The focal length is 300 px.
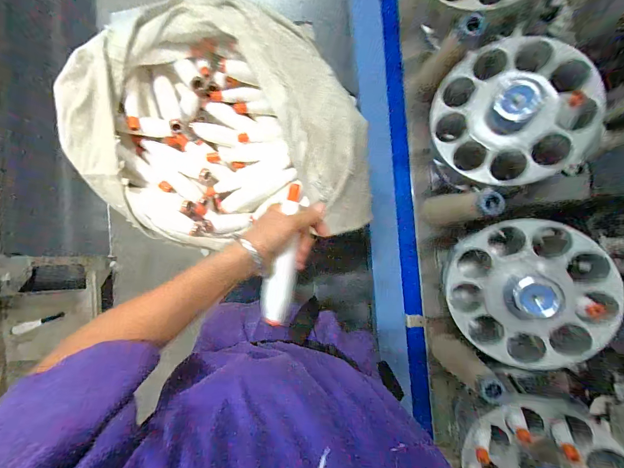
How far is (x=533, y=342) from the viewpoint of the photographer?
1.608 ft

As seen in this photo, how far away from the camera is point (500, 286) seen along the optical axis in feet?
1.67

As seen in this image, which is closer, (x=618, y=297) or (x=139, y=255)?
(x=618, y=297)

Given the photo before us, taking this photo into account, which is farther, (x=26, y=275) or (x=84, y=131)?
(x=26, y=275)

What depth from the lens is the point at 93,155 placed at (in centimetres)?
54.7

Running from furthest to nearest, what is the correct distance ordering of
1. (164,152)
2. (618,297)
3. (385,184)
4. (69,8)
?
1. (69,8)
2. (385,184)
3. (164,152)
4. (618,297)

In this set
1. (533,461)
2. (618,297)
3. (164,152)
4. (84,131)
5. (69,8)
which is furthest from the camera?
(69,8)

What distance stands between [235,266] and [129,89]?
483mm

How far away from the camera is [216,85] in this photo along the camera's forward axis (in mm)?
613

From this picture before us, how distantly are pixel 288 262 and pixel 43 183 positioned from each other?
1.56 m

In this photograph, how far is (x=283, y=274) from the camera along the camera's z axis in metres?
0.40

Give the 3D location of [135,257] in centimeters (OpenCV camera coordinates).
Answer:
(-85.1, 11.7, 143.0)

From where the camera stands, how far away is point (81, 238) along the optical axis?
4.519 ft

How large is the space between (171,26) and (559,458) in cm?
94.4

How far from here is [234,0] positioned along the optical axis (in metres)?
0.52

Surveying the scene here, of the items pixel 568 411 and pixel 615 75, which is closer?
pixel 568 411

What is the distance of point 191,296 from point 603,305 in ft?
1.86

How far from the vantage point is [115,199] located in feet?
1.89

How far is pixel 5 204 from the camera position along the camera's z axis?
4.427 ft

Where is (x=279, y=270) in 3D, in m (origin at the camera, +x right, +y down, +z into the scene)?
(-0.043, 0.049, 0.394)

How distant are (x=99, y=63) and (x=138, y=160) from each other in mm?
178

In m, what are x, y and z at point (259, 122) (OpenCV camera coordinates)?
(-0.111, -0.238, 0.641)

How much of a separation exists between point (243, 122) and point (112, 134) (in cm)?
24.4
